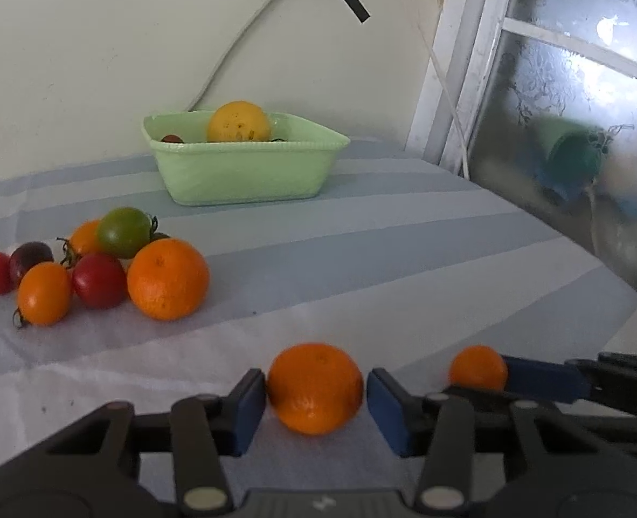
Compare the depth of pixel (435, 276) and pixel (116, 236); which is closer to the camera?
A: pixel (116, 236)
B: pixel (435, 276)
A
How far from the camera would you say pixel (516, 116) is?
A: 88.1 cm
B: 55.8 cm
B
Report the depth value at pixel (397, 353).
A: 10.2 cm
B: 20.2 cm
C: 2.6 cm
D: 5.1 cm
B
